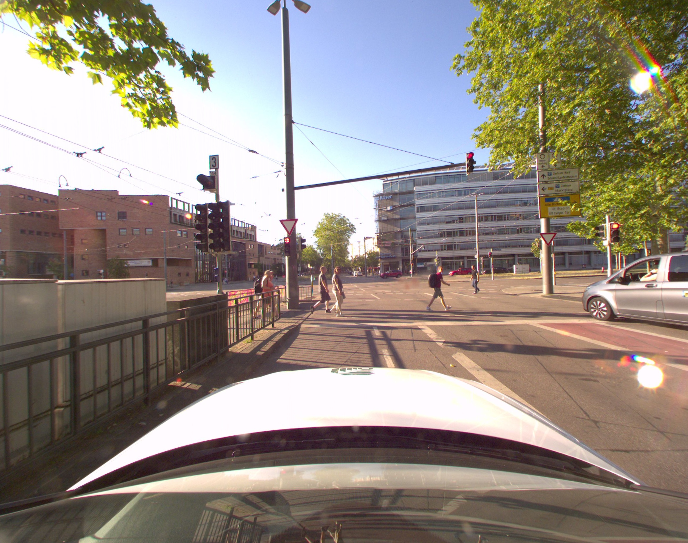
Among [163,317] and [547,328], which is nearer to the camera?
[163,317]

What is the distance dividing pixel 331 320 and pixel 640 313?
26.4ft

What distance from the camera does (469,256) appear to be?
63.3 meters

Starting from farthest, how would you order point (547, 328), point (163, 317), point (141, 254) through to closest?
point (141, 254) → point (547, 328) → point (163, 317)

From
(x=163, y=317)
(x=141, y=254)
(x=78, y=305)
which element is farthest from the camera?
(x=141, y=254)

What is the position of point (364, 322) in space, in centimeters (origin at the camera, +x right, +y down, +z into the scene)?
(48, 157, 778)

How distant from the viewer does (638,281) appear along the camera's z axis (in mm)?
6542

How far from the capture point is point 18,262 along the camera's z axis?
53959 mm

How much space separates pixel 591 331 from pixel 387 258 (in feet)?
204

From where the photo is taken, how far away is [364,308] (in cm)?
1073

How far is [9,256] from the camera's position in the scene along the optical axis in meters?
50.6

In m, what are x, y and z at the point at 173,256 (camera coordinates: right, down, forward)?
(-39.71, -2.94, 58.48)

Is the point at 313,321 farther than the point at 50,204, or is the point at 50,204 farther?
the point at 50,204

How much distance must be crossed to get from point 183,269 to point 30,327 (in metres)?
69.6

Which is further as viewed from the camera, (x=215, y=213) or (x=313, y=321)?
(x=313, y=321)

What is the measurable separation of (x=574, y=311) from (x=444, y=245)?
56.9 m

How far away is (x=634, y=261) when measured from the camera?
6.58 m

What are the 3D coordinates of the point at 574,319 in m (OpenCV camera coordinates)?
(6.70, 1.44, 7.63)

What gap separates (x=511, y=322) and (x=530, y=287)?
1479 centimetres

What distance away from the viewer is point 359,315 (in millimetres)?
9255

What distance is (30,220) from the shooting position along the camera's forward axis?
5348cm

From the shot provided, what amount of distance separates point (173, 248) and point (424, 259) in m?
59.7

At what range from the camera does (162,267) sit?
5663cm
